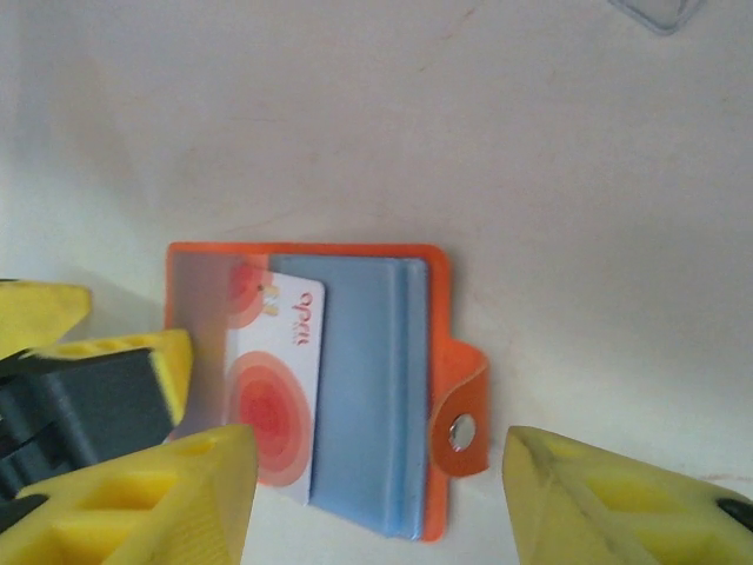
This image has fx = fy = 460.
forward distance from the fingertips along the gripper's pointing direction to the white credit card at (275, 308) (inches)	3
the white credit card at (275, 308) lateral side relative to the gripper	left
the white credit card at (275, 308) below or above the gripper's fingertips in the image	above
